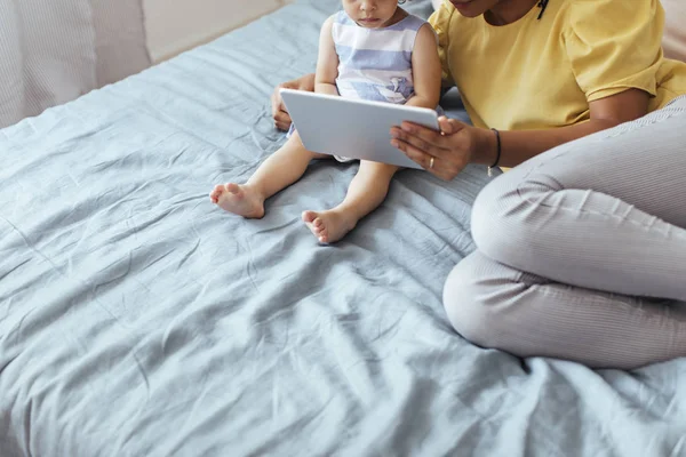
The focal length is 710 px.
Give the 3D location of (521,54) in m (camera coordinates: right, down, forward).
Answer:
(0.29, -0.28, 1.14)

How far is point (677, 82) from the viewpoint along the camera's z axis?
42.4 inches

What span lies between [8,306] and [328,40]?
2.31 ft

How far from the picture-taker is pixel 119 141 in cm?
134

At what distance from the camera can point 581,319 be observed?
2.72ft

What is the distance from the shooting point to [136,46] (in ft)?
8.06

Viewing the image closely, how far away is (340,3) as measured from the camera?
184 cm

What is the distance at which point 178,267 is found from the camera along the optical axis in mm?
1023

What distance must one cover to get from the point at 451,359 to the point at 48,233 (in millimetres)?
662

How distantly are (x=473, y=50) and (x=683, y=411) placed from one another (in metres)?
0.69

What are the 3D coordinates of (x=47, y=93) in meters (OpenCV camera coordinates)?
(-0.91, -0.42, 2.17)

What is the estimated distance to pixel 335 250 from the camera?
1.04m

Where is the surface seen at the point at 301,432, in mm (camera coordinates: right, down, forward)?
(-45, 222, 766)

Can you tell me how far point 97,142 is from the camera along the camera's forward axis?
134 cm

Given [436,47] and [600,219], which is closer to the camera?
[600,219]

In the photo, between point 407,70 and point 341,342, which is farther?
point 407,70

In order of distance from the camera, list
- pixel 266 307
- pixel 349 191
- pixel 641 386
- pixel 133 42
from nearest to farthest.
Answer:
pixel 641 386, pixel 266 307, pixel 349 191, pixel 133 42

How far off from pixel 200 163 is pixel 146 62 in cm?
141

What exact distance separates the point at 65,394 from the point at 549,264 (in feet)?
1.96

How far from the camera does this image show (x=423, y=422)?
2.51 ft

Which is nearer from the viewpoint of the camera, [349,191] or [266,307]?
[266,307]

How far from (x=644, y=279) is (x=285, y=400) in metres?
0.44

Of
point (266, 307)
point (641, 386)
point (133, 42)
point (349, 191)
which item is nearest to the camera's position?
point (641, 386)
